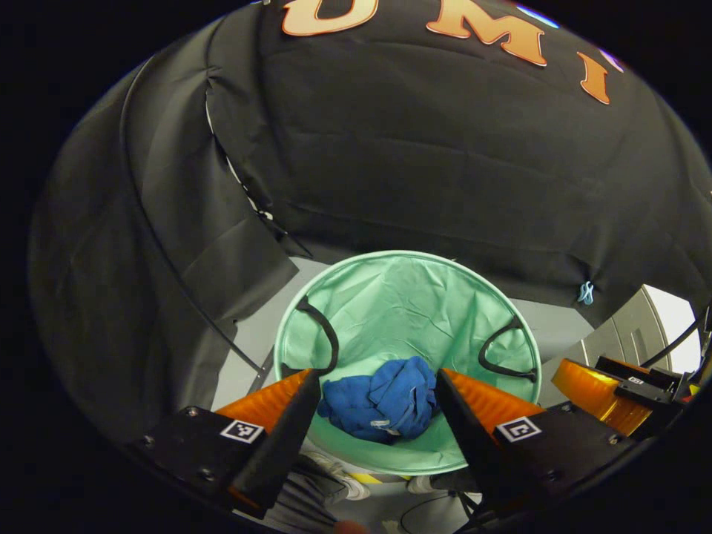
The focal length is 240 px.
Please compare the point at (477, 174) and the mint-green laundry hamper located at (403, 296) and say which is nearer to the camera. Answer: The mint-green laundry hamper located at (403, 296) is nearer.
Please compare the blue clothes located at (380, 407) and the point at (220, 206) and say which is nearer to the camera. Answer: The blue clothes located at (380, 407) is nearer.
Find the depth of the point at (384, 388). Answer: Estimated at 49.1 centimeters.
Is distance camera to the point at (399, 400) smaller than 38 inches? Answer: yes
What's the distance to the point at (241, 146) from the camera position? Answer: Depth: 64.8 centimeters.
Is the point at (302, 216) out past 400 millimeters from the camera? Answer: yes
